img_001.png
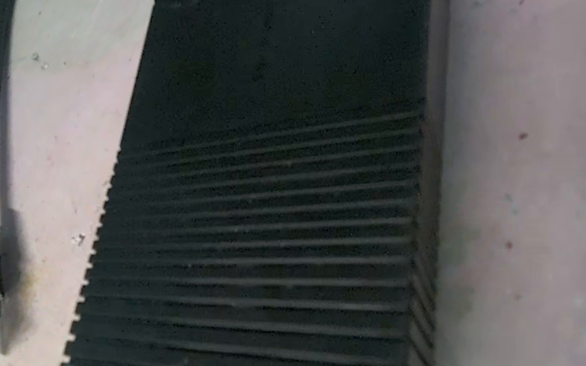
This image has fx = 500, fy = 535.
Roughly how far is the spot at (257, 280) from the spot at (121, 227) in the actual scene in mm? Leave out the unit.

36

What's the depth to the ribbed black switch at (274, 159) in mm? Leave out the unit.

97

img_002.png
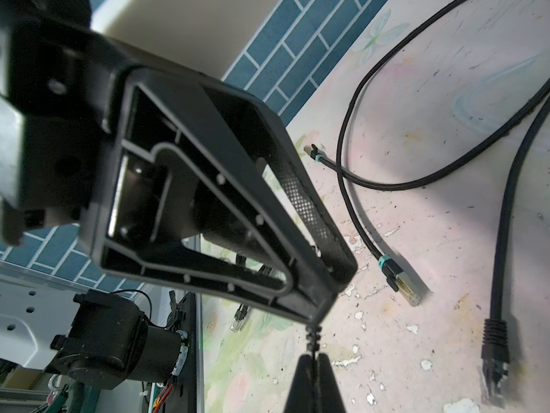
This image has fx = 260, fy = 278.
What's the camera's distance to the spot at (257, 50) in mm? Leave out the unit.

519

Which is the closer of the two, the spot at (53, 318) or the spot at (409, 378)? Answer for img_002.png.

spot at (409, 378)

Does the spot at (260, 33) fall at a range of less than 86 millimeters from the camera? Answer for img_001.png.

no

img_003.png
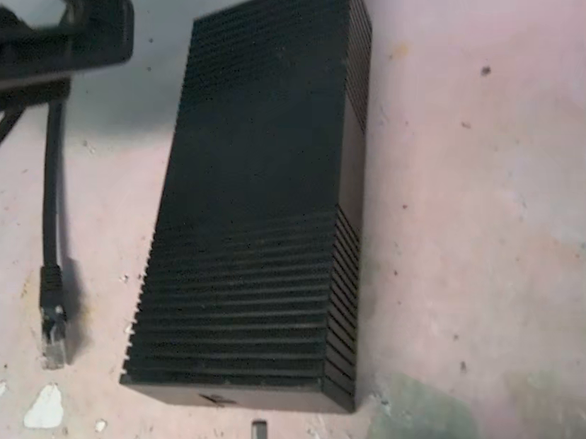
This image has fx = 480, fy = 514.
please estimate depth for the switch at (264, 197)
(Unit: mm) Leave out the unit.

149

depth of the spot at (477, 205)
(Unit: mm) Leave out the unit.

151

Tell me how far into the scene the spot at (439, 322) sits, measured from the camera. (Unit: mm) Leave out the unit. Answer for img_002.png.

170

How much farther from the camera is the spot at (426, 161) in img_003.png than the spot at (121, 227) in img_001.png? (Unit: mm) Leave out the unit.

61

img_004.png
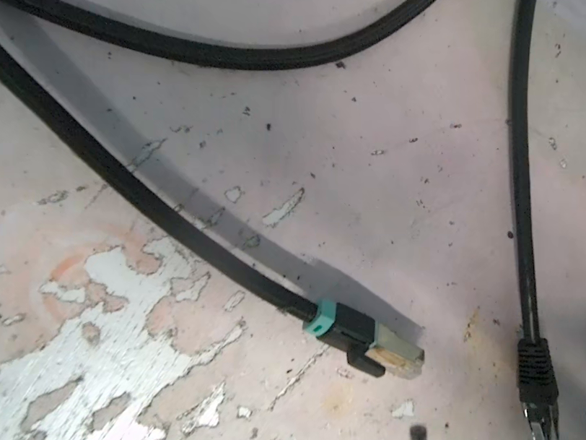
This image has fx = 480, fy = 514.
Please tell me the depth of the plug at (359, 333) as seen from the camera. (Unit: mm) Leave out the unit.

156

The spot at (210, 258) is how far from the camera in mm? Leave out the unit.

151

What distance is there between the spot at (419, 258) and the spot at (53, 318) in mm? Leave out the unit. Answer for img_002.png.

358

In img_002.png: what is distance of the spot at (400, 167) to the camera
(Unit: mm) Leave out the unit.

261

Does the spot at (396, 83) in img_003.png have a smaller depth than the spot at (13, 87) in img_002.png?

no

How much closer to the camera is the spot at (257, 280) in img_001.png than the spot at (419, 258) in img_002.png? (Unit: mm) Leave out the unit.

117

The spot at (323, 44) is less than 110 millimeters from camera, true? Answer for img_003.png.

no

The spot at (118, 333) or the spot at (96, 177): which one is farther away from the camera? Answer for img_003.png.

spot at (96, 177)

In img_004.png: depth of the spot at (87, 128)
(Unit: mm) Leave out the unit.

154

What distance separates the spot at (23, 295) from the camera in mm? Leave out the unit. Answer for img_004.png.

159

